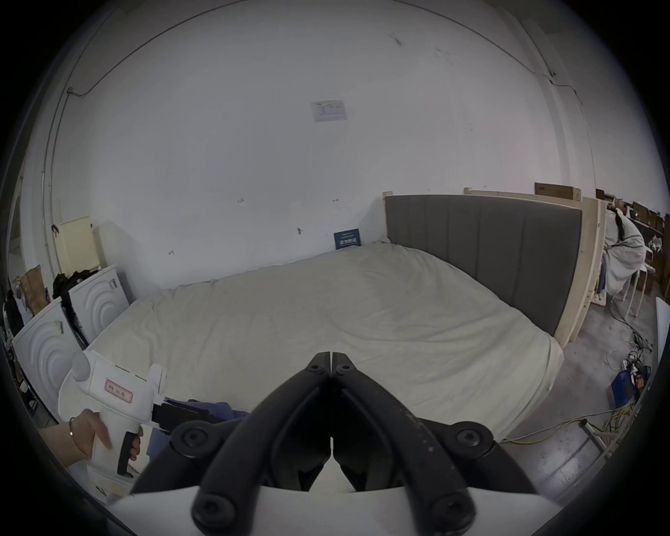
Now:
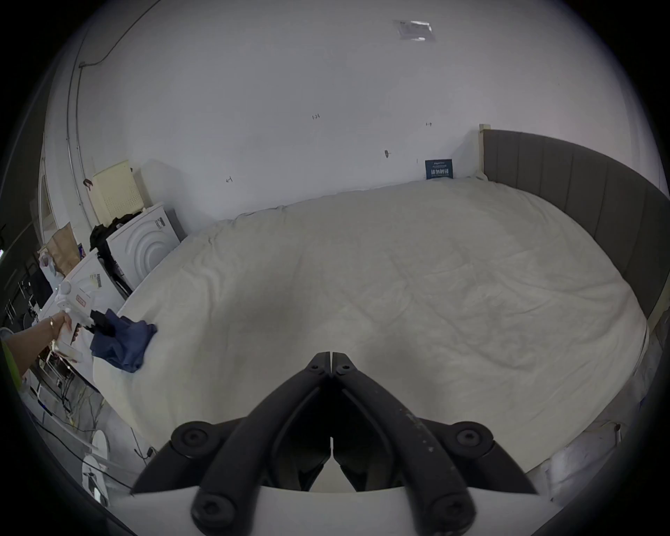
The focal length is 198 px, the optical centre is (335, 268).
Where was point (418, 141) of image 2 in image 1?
[326, 217]
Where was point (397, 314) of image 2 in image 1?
[260, 366]
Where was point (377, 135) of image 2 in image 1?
[290, 216]
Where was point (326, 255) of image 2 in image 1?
[230, 326]
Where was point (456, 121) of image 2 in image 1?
[361, 193]
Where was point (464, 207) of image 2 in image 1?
[348, 277]
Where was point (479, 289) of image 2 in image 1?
[325, 347]
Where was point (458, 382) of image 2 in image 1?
hidden
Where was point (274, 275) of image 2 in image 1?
[194, 340]
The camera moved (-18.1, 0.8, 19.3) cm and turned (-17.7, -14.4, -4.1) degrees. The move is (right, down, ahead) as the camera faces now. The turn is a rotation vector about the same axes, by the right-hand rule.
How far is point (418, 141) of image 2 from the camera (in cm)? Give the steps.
Same point in image 1: (326, 217)
Lens distortion: too large to triangulate
Depth: about 88.8 cm
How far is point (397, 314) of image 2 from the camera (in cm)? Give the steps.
Same point in image 1: (260, 366)
Lens distortion: too large to triangulate
Depth: about 31.9 cm
